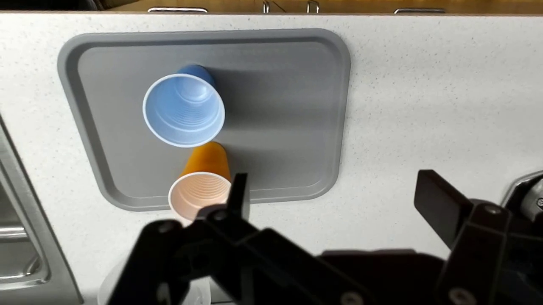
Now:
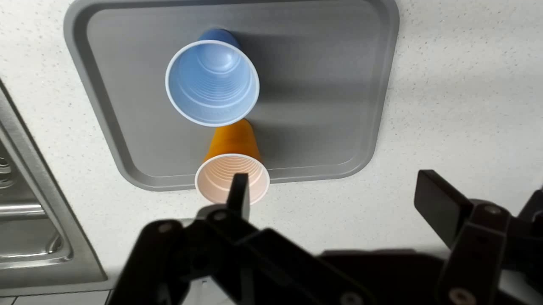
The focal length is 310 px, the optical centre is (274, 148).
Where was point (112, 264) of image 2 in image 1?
[89, 287]
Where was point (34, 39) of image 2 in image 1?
[30, 71]
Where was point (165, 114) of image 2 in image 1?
[146, 139]
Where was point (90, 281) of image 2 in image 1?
[66, 304]
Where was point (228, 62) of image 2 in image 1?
[203, 93]
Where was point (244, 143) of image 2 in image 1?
[216, 164]
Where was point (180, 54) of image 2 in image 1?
[156, 84]
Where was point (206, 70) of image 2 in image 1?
[183, 100]
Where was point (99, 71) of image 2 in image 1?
[86, 100]
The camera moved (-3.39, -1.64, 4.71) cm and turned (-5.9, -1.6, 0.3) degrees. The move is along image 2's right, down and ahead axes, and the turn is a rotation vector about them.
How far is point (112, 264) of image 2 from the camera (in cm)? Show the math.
In image 1: (89, 287)
Lens distortion: small
With the camera's turn undone = (89, 287) rotated by (5.9, 1.6, -0.3) degrees = (108, 249)
Disparity in y = 249 - 264 = -15 px
Pixels from centre = 249 - 148 = 101 px
Depth = (focal length * move down - pixels from centre * move ahead) / disparity = (310 * (-1.64) - 101 * 4.71) / (-15) = (-508.4 - 475.71) / (-15) = -984.11 / (-15) = 65.6 cm
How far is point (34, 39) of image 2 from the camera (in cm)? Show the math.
In image 1: (30, 71)
Lens distortion: small
With the camera's turn undone = (30, 71) rotated by (5.9, 1.6, -0.3) degrees = (36, 39)
Disparity in x = 36 - 34 = 2 px, too small to triangulate
Depth ~ 38.6 cm
